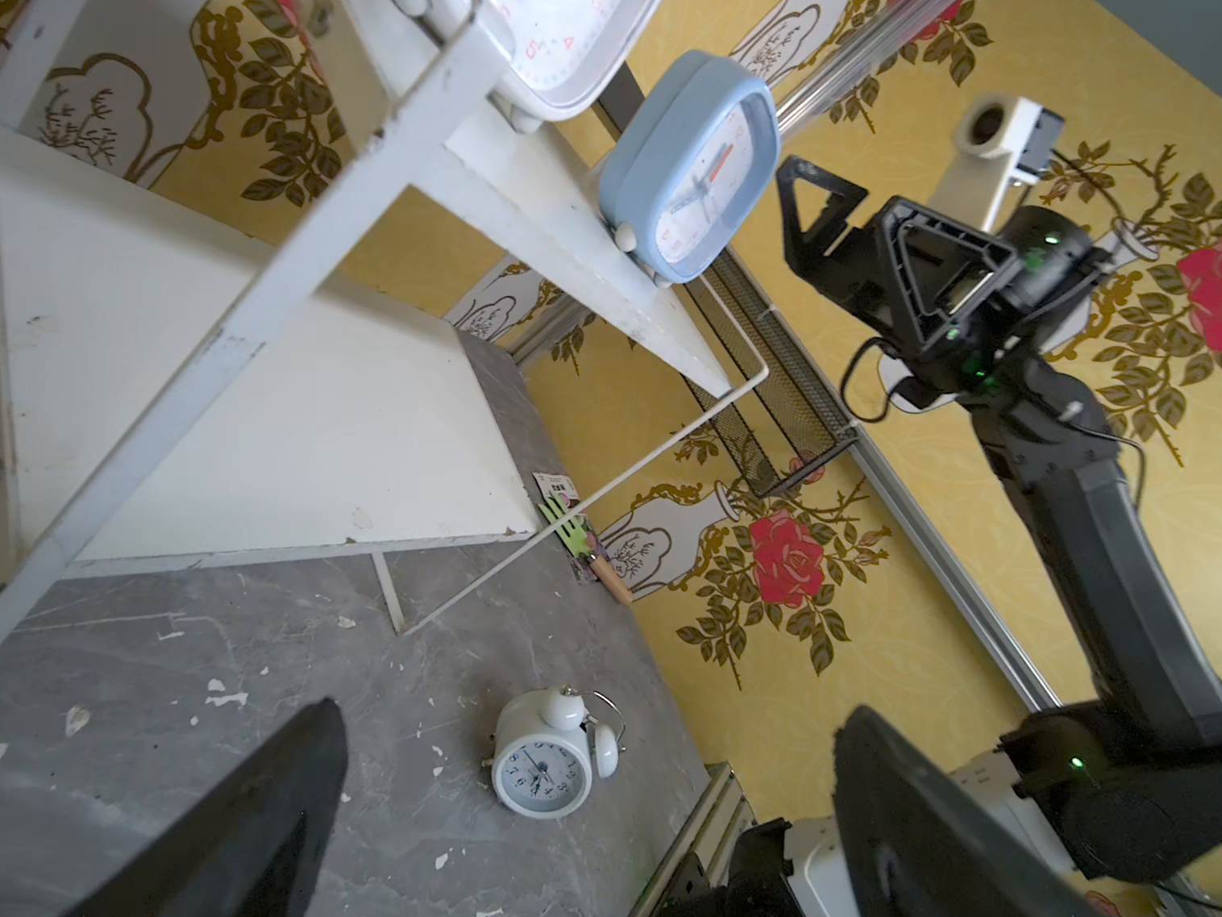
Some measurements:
<question>Planning a pinch grasp: is the round white-faced clock @ (554, 748) narrower than the 6 cm finger gap? Answer in JSON.</question>
<answer>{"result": false}</answer>
<question>i need the depth for the round white-faced clock @ (554, 748)
Use centimeters. Answer in JSON.</question>
<answer>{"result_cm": 43.2}</answer>
<question>How far away from the viewer does the light blue clock @ (695, 156) sit? Use centimeters. Answer in JSON.</question>
<answer>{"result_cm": 23.9}</answer>
